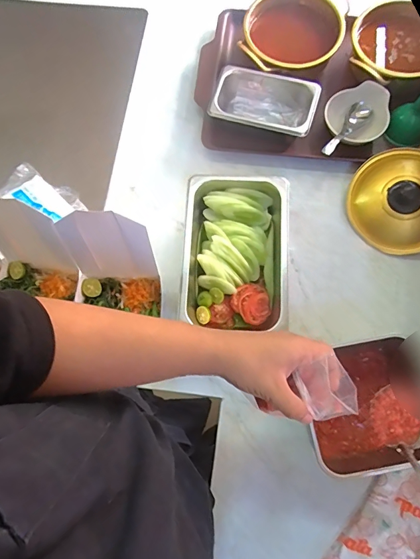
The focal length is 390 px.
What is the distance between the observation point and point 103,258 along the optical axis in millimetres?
578

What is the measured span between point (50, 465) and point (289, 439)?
0.41 meters

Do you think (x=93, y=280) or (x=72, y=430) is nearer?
(x=72, y=430)

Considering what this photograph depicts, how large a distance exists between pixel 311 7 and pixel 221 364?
2.236 feet

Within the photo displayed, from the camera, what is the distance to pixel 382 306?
62.2 cm

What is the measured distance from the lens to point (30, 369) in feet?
1.06

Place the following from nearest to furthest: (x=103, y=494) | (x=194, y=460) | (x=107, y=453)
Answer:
1. (x=103, y=494)
2. (x=107, y=453)
3. (x=194, y=460)

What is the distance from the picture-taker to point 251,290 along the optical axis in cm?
60.8

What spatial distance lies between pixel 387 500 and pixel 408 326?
25.3 centimetres

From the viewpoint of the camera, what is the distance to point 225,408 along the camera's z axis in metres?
0.58

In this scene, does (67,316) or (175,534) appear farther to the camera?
(67,316)

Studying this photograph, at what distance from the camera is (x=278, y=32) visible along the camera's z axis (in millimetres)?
735

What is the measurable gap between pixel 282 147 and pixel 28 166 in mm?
452

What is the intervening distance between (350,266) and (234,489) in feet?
1.28

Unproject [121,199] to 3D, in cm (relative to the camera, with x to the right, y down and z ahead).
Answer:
(-15.4, -13.9, 68.5)

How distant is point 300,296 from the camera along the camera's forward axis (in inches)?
24.62

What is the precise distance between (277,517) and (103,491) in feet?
1.27

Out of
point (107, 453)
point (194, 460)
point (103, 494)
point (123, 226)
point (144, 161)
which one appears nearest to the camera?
point (103, 494)

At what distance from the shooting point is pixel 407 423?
1.335 ft

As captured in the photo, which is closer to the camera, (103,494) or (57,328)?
(103,494)

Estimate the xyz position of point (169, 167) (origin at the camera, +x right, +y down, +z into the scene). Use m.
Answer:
(-0.072, -0.200, 0.701)

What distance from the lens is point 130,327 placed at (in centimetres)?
36.3

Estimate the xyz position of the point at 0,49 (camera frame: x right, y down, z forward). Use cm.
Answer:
(-40.8, -44.8, 77.7)
